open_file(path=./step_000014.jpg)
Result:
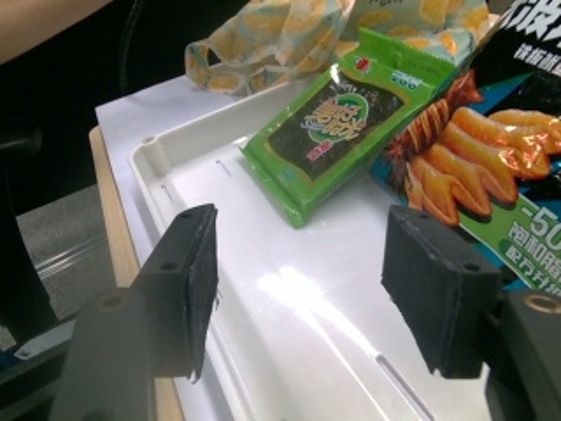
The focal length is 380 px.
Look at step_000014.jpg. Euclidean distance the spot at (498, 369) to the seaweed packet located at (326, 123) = 257 mm
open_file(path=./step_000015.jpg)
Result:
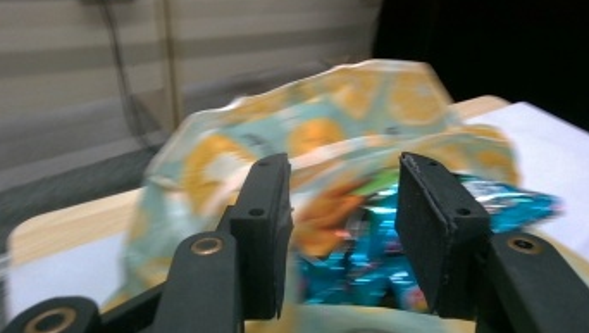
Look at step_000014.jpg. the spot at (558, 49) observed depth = 162 mm
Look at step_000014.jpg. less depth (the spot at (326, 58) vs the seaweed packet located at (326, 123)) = the seaweed packet located at (326, 123)
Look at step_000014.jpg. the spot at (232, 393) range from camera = 152 mm
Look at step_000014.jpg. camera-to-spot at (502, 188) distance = 174 mm
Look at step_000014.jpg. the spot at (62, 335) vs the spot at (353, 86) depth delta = 75 mm
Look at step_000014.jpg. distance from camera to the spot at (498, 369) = 67 mm
